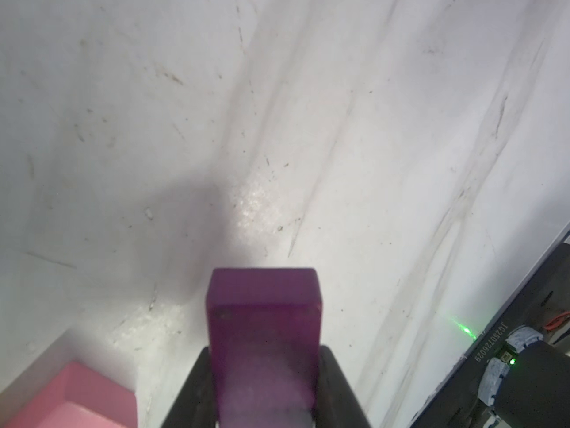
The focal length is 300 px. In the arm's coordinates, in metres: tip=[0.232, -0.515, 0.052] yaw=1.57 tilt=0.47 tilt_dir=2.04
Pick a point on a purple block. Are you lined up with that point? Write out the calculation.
Purple block: at (264, 323)
Going straight down, the gripper lands at: (268, 363)
Gap right in the image ≈ -0.007 m
Gap up in the image ≈ 0.025 m
Image right, in the arm's axes = (cos(yaw), sin(yaw)) = (cos(1.57), sin(1.57)) = (0.001, 1.000)
Image up, in the arm's axes = (-sin(yaw), cos(yaw)) = (-1.000, 0.001)
Move = gap right * image right + gap up * image up = -0.007 * (0.001, 1.000) + 0.025 * (-1.000, 0.001) = (-0.025, -0.007) m
Goal = tip + move = (0.232, -0.515) + (-0.025, -0.007) = (0.207, -0.522) m
Distance to move = sqrt((-0.025)^2 + (-0.007)^2) = 0.026 m
Lined up (within 0.02 m)? 0.026 >= 0.02, so no
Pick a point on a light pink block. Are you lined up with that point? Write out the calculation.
Light pink block: at (66, 420)
Going straight down, the gripper lands at: (268, 363)
Gap right in the image ≈ -0.059 m
Gap up in the image ≈ -0.009 m
Image right, in the arm's axes = (cos(yaw), sin(yaw)) = (cos(1.57), sin(1.57)) = (0.001, 1.000)
Image up, in the arm's axes = (-sin(yaw), cos(yaw)) = (-1.000, 0.001)
Move = gap right * image right + gap up * image up = -0.059 * (0.001, 1.000) + (-0.009) * (-1.000, 0.001) = (0.009, -0.059) m
Goal = tip + move = (0.232, -0.515) + (0.009, -0.059) = (0.241, -0.574) m
Distance to move = sqrt(0.009^2 + (-0.059)^2) = 0.060 m
Lined up (within 0.02 m)? 0.060 >= 0.02, so no
